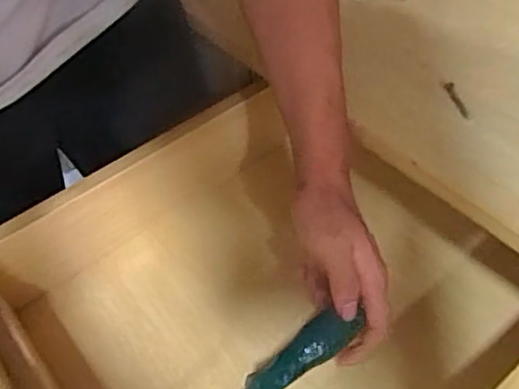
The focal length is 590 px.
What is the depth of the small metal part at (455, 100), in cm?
44.5
